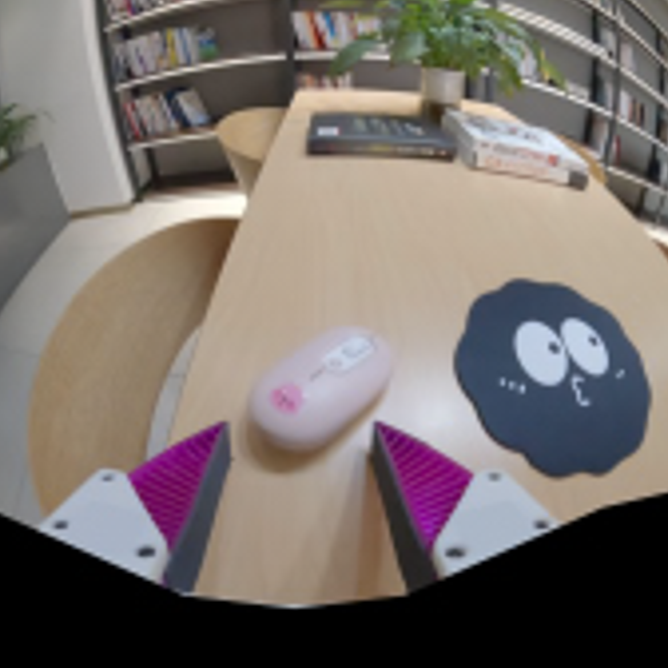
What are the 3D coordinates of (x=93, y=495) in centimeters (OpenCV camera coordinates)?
(-7.3, 5.4, 8.1)

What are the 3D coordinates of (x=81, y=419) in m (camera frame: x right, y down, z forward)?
(-0.251, 0.097, 0.278)

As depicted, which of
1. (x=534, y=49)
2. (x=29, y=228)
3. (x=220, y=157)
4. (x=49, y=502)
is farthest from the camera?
(x=220, y=157)

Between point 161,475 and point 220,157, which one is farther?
point 220,157

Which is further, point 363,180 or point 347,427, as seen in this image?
point 363,180

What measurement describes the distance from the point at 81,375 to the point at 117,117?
2074 millimetres

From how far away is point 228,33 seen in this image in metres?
1.40

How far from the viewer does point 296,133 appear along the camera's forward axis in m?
0.58

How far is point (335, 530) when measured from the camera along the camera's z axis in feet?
0.57

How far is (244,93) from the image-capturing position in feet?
5.66

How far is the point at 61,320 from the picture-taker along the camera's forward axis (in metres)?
0.28

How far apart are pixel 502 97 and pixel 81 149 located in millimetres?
2817

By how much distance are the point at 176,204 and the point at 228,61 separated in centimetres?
99.3

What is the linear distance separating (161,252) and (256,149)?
0.63m

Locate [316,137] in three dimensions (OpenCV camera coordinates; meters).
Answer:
(-0.022, -0.307, 0.485)

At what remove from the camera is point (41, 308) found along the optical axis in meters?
1.35

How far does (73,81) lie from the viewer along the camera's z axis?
116.1cm

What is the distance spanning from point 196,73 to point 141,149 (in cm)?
68.6

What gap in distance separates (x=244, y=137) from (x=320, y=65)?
130.7cm

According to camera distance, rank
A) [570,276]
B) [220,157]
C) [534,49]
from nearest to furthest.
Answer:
[570,276] < [534,49] < [220,157]

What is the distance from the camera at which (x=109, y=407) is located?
32.3 cm

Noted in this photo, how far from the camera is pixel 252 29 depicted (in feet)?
4.57

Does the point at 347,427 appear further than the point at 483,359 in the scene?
No
